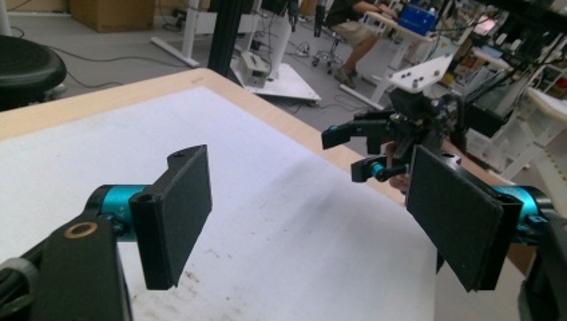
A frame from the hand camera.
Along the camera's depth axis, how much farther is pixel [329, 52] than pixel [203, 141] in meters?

2.84

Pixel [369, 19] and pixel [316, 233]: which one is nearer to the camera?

pixel [316, 233]

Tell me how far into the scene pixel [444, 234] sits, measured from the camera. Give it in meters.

0.09

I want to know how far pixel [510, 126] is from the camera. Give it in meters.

2.57

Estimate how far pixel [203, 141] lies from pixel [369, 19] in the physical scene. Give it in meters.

2.83

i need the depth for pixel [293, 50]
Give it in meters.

3.29

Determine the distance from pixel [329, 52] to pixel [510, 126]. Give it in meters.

1.89

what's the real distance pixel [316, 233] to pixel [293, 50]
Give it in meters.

3.21

